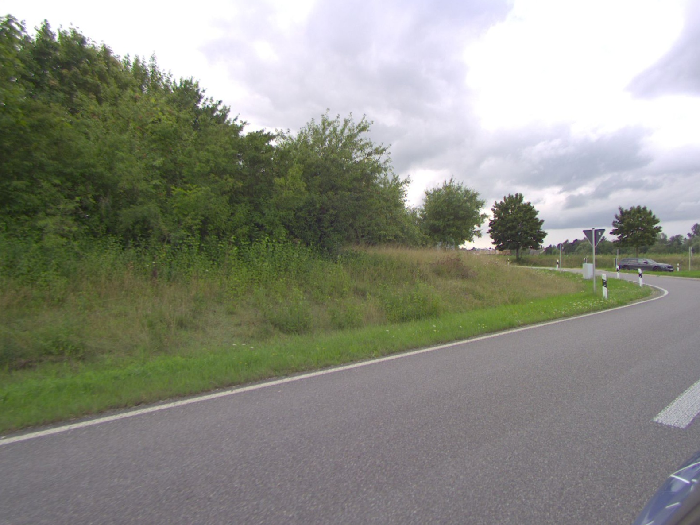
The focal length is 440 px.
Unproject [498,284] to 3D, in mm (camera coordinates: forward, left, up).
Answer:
(19127, -6353, -925)

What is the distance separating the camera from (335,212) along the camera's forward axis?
1653 cm

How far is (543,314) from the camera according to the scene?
11928mm

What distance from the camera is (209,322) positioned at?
9284mm

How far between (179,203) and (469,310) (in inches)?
370

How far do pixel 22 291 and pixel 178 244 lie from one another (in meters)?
4.70

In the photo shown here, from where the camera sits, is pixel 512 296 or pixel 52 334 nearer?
pixel 52 334

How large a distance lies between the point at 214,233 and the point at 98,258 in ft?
14.0

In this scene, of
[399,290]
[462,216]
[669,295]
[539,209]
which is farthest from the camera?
[539,209]

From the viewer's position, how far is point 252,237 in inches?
590

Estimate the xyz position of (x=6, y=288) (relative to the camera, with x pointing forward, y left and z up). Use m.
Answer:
(7.89, 6.36, -0.46)

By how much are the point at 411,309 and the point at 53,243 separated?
9050 millimetres

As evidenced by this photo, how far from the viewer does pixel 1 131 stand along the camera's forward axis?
9.71m

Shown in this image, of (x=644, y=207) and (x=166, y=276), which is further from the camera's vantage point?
(x=644, y=207)

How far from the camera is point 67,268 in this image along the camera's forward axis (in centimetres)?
919

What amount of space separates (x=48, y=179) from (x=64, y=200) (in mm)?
711

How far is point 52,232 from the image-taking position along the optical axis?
9056 mm

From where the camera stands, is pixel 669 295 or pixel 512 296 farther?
pixel 669 295

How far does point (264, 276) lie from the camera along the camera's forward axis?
40.5 ft

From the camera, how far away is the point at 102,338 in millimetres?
7655

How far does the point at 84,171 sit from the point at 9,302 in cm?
444

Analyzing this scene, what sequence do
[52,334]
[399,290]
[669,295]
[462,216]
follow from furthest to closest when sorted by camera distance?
[462,216], [669,295], [399,290], [52,334]

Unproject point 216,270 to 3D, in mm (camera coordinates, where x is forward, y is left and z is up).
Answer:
(11699, 3603, -212)
